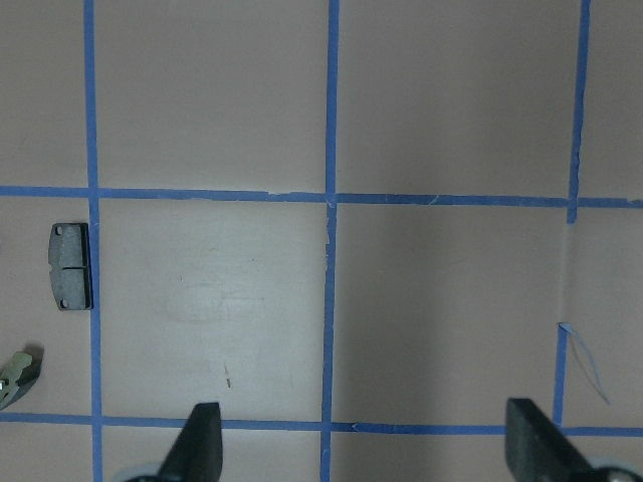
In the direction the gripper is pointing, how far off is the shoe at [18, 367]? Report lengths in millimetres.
About 290 millimetres along the axis.
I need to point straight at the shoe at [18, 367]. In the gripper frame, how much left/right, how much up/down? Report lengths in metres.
It's 0.319 metres to the left and 0.100 metres down.
